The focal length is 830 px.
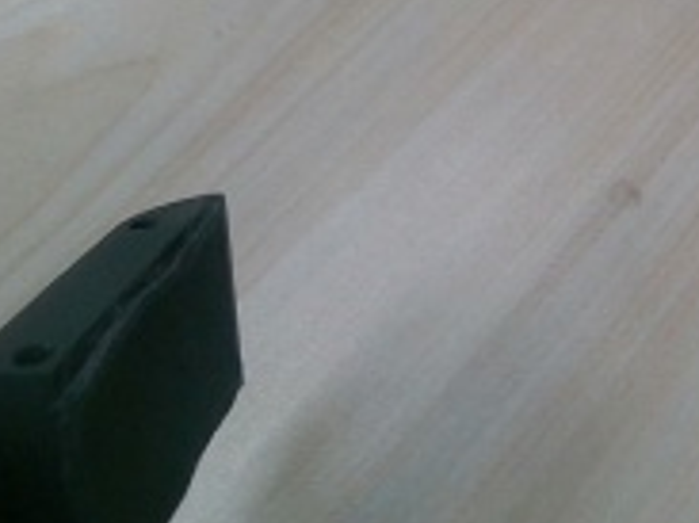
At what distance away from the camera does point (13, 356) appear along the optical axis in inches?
2.77

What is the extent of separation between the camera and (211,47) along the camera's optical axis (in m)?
0.166

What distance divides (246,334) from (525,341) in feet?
0.154

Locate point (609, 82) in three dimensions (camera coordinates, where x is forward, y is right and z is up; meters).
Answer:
(0.160, 0.053, 0.036)

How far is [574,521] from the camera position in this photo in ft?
0.424

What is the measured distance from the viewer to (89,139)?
159mm

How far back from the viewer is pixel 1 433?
6.9cm

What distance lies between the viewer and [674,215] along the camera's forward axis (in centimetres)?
14.8

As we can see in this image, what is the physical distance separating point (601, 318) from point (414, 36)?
6.8 cm

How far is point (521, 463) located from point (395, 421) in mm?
21

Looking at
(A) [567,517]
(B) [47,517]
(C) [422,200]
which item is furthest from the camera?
(C) [422,200]

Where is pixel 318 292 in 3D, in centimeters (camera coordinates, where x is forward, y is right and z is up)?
(14.5, -0.5, -0.5)

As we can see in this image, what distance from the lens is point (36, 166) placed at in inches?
6.18

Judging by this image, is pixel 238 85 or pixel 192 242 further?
pixel 238 85

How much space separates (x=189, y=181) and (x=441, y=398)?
6.0 cm

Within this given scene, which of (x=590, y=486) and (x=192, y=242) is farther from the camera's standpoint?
(x=590, y=486)

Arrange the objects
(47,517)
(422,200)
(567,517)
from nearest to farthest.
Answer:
(47,517)
(567,517)
(422,200)

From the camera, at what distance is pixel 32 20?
17.0 centimetres

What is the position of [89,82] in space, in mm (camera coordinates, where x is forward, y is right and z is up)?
(164, -49, 35)

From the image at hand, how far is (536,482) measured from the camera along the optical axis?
0.132 m

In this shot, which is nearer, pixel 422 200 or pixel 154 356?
pixel 154 356

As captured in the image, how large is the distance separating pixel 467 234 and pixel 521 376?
0.027 metres

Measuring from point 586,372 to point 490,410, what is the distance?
18 millimetres
